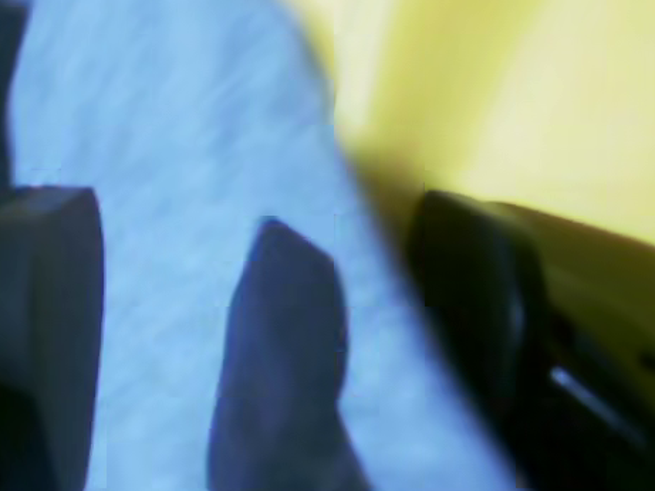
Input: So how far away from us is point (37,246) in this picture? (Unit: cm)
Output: around 8.4 cm
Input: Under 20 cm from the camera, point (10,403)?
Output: yes
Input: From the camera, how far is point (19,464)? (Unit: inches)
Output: around 3.3 in
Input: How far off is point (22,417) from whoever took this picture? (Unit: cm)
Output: around 8.2 cm
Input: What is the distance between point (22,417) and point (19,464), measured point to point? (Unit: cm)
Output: around 0.7 cm
